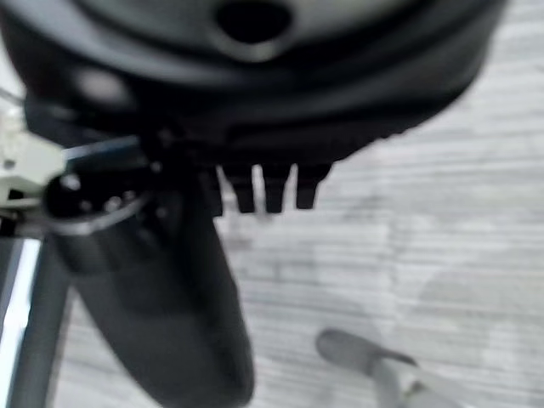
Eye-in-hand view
Query: Say whether pixel (377, 302) sits closer to the lens than pixel (110, 216) does.
Result: no
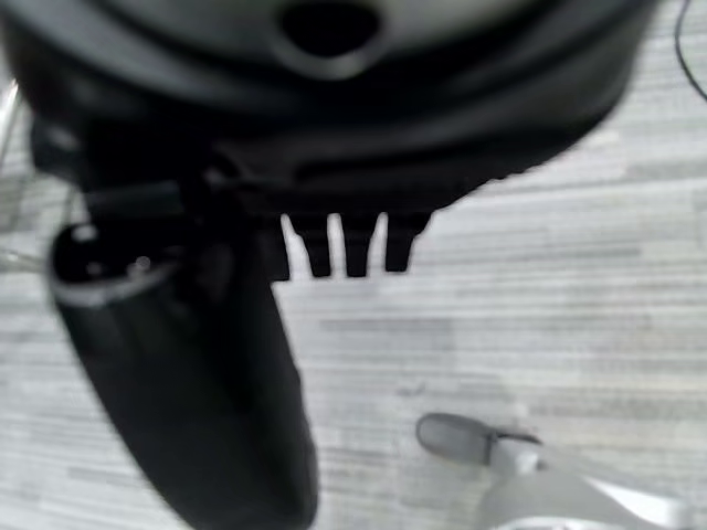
Query: Say whether pixel (682, 347) sits closer to the lens than pixel (443, 32) does.
Result: no
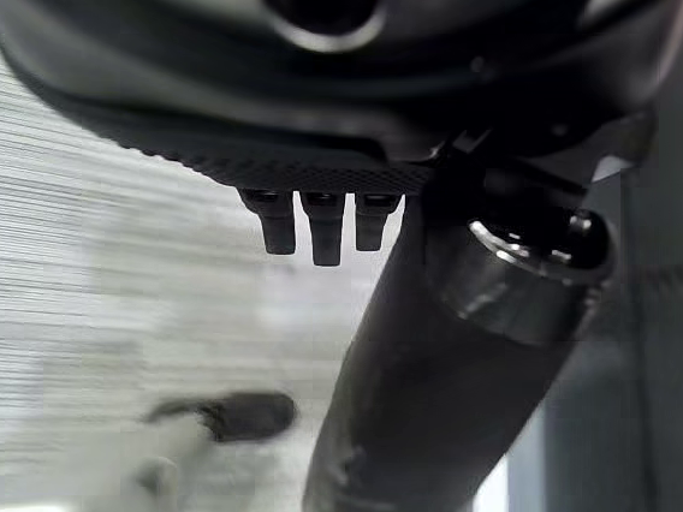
Query: Say whether pixel (23, 160) sits closer to the lens than pixel (574, 272) does.
Result: no
